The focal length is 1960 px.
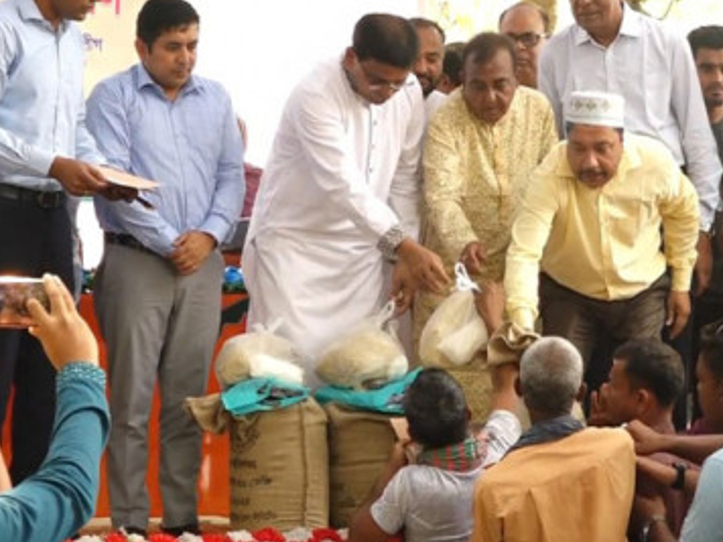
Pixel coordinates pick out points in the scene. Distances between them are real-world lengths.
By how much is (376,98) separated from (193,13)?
69 centimetres

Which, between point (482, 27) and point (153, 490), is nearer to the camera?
point (153, 490)

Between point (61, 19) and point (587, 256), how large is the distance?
74.6 inches

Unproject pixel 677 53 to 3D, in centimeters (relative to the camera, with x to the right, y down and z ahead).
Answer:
(113, -78, 702)

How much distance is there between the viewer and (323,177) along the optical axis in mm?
6632

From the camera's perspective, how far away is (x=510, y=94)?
6.73m

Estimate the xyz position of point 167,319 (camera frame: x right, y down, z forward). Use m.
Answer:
(-0.66, 0.17, 6.66)

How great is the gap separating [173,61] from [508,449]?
185 cm

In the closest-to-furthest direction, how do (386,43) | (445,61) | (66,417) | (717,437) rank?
(66,417) < (717,437) < (386,43) < (445,61)

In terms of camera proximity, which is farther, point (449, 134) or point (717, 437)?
point (449, 134)

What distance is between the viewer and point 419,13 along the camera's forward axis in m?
9.97

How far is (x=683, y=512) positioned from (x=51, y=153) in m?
2.22

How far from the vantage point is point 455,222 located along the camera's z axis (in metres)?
6.66

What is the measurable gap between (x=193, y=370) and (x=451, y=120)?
1236 mm

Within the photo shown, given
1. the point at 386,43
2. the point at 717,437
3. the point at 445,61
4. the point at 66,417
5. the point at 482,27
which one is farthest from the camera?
the point at 482,27

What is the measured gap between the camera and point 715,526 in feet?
16.6

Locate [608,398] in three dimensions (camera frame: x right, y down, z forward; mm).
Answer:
(715, 371, 5663)

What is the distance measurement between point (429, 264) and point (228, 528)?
1125 millimetres

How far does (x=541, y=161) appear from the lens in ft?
22.3

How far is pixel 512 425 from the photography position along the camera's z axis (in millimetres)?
6031

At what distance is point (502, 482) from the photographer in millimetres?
5397

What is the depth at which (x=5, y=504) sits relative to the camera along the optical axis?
305 cm

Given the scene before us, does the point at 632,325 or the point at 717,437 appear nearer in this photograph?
the point at 717,437
